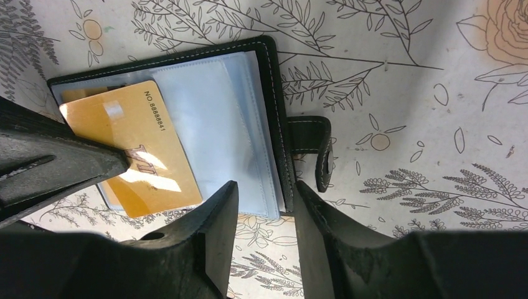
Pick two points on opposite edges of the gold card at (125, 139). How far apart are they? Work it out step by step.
True size ≈ 8.4 cm
Edge pixels: (106, 92), (155, 212)
Apparent size = √((155 - 106)² + (212 - 92)²) = 130 px
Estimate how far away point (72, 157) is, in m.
0.151
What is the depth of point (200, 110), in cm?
14.7
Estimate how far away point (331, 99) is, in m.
0.134
